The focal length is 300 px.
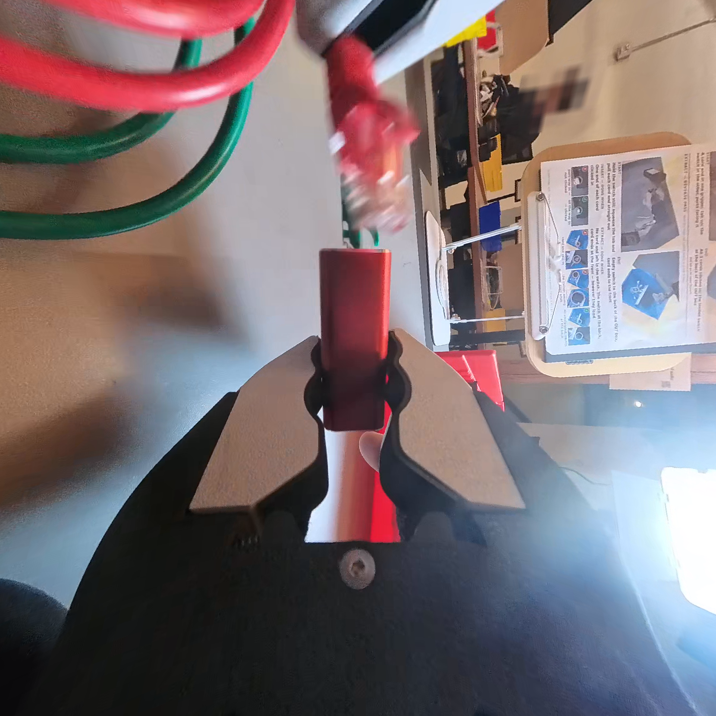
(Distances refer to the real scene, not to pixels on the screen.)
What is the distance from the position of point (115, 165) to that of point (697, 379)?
309.8 cm

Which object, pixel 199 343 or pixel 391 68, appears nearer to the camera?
pixel 391 68

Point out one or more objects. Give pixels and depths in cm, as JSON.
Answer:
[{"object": "instruction sheet", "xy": [619, 251], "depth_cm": 44.3}, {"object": "red switch", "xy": [354, 317], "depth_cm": 10.0}, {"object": "red plug", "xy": [371, 155], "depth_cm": 6.0}]

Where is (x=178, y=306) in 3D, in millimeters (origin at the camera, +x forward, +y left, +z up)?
(120, 72, 21)

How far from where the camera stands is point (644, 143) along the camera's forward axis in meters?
0.426

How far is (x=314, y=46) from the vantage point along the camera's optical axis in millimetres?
66

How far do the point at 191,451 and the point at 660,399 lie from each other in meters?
3.930

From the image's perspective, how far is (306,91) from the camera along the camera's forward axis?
0.206 meters

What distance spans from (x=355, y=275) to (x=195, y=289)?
0.074 m

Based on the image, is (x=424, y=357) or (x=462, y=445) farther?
(x=424, y=357)

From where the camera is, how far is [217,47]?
5.52 inches

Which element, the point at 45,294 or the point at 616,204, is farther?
the point at 616,204

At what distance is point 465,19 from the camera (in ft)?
0.231

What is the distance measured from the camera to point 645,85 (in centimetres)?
330.6

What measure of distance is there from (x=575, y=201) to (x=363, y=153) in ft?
1.731

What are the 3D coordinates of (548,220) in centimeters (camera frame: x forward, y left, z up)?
(44.0, -27.9, 20.2)

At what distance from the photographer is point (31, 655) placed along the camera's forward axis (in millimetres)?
69

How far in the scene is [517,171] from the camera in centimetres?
381.3
